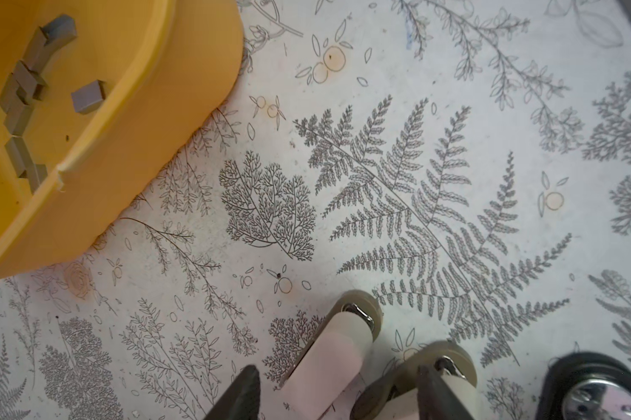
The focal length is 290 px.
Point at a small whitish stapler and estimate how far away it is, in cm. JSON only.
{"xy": [325, 369], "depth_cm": 12.8}
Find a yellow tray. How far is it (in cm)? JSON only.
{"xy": [160, 105], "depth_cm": 13.1}
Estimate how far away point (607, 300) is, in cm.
12.7
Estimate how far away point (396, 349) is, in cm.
15.6
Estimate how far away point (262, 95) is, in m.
0.165
